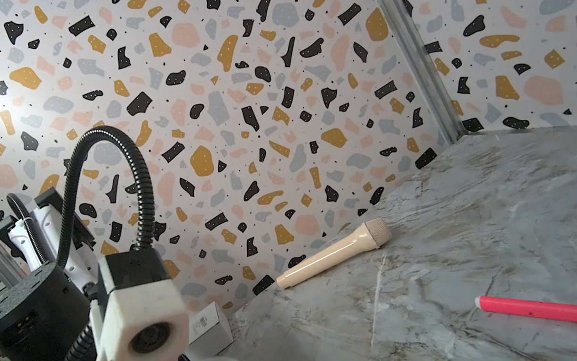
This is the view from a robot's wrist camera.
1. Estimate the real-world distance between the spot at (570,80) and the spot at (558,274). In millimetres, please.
367 millimetres
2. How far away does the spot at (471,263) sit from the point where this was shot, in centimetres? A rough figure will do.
49 centimetres
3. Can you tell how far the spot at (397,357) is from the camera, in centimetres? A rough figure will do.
41 centimetres
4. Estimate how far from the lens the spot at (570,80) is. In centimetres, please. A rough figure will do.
64 centimetres
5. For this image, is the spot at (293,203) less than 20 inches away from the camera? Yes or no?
No
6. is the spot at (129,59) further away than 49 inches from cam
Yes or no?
No
